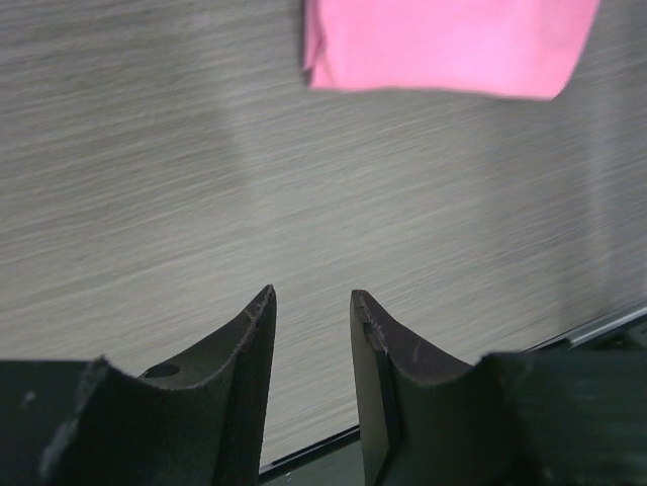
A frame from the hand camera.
**Question:** Measure how far the pink cloth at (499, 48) is from the gripper's fingertips. Answer in a sentence.
**Answer:** The gap between the jaw tips and the pink cloth is about 27.5 cm.

